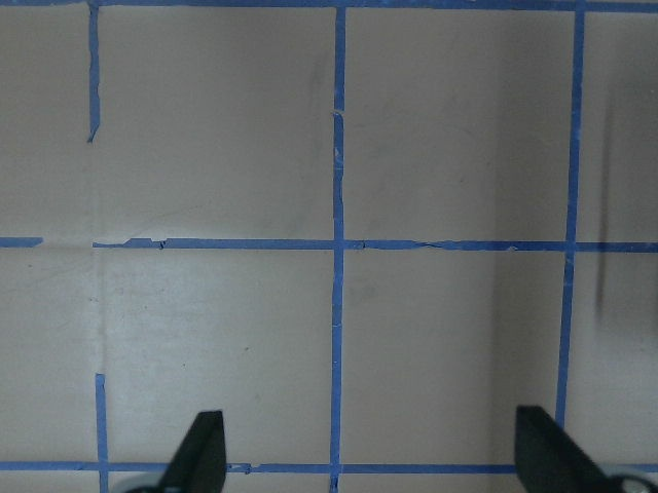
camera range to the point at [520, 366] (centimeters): 50
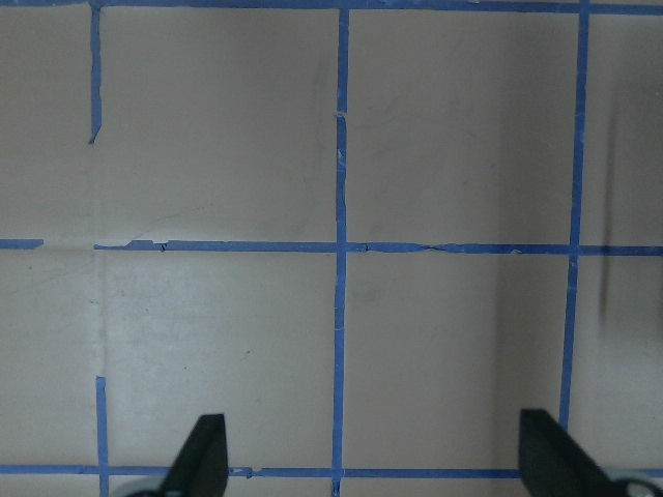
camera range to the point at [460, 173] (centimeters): 48
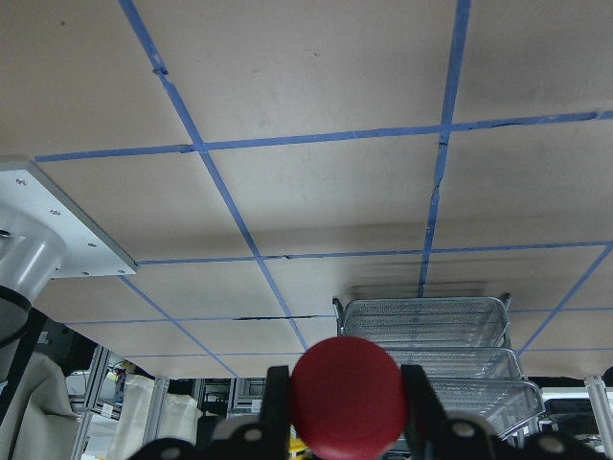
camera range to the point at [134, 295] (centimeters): 78
